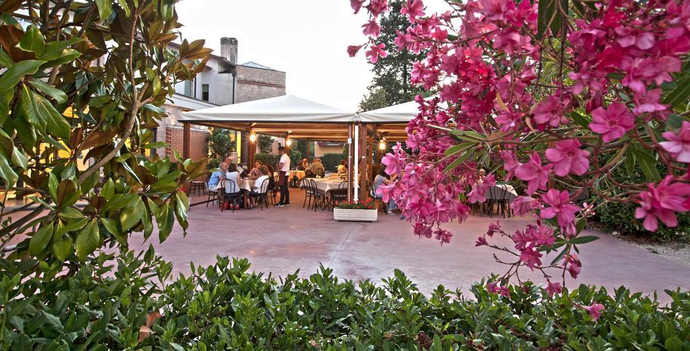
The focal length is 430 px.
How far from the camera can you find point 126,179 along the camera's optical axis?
5.84 feet

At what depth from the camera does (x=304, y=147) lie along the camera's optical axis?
3584 cm

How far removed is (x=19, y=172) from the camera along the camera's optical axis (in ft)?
4.76

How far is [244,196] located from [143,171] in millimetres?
8930

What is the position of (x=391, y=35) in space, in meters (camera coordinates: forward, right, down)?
(24.41, 2.66, -7.99)

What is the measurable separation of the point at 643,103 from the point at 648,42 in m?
0.08

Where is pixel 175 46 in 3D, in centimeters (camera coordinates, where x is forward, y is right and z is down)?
(2066, -815, -621)

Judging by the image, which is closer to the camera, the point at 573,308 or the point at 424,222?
the point at 424,222

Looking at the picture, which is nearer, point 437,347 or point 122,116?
point 437,347

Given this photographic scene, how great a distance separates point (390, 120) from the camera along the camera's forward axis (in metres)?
8.52

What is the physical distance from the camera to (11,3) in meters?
1.20

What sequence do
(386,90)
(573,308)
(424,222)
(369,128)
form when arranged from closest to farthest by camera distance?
1. (424,222)
2. (573,308)
3. (369,128)
4. (386,90)

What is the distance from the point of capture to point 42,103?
1.08 meters

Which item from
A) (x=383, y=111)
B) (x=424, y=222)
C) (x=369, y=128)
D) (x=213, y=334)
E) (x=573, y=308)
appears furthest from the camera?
(x=369, y=128)

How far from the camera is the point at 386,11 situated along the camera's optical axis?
1.11 meters

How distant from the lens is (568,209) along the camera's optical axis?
28.4 inches

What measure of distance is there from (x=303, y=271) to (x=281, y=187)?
6505 mm

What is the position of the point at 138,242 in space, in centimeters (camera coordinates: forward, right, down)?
(612, -294, 96)

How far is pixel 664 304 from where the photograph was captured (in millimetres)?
3729

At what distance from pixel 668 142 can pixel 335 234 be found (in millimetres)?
6618

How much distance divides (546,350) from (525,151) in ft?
2.42

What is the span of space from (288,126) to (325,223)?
4.89m
